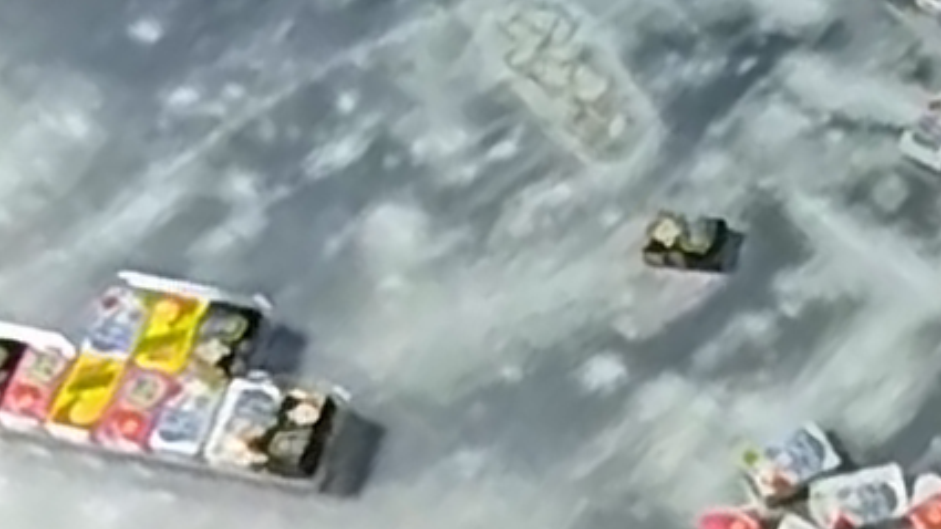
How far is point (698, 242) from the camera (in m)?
0.501
